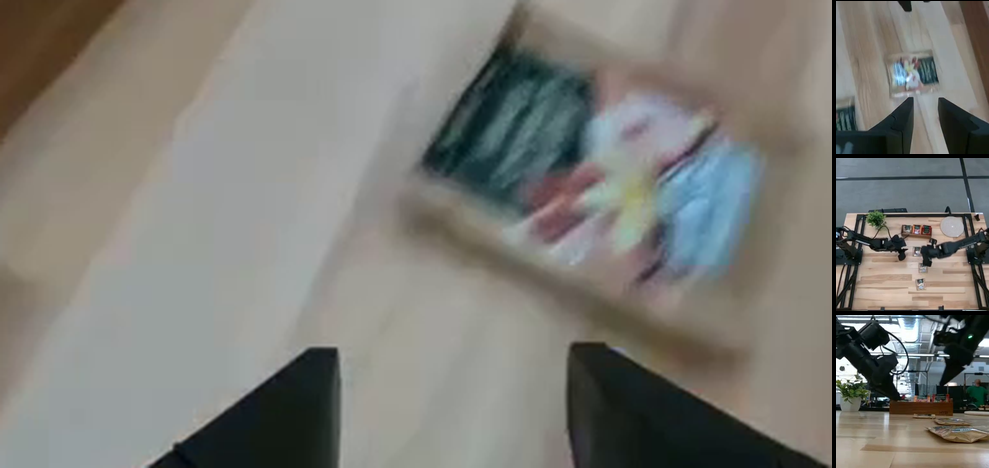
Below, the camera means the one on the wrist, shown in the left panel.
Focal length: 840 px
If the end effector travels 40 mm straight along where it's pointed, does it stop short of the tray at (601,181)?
Yes
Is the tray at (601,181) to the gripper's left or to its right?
Right
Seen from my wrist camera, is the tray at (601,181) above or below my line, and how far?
Up by 5 mm
